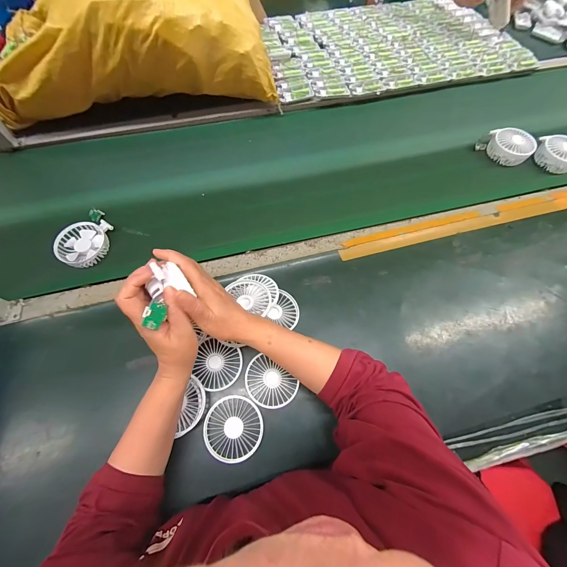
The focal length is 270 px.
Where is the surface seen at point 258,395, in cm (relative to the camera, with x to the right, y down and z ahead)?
(-4.1, 18.0, 44.0)

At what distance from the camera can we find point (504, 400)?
462 mm

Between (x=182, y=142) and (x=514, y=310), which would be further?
(x=182, y=142)

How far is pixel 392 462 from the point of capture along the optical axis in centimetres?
23.6

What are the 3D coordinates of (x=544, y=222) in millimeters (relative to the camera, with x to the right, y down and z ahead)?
(541, -129, 591)

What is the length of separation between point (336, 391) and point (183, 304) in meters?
0.235

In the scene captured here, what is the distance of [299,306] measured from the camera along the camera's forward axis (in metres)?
0.496

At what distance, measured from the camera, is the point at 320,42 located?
2.686 feet

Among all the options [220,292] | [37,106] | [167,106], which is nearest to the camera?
[220,292]

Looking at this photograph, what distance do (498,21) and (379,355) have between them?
1081 mm

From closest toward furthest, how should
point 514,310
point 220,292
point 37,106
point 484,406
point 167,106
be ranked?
1. point 220,292
2. point 484,406
3. point 514,310
4. point 37,106
5. point 167,106

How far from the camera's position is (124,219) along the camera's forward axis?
0.585 metres

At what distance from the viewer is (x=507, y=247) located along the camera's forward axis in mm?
564

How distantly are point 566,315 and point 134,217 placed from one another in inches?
34.28

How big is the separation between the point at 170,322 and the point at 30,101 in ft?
2.207

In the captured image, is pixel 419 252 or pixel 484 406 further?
pixel 419 252

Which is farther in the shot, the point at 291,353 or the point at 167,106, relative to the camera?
the point at 167,106

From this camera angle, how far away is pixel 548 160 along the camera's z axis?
64.1cm

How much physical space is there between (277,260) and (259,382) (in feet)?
0.740

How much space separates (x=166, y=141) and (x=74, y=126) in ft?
1.004

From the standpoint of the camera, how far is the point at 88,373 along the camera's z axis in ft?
1.472

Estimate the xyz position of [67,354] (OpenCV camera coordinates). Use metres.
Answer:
(-0.367, 0.121, 0.448)

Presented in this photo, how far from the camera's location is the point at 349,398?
1.216 ft
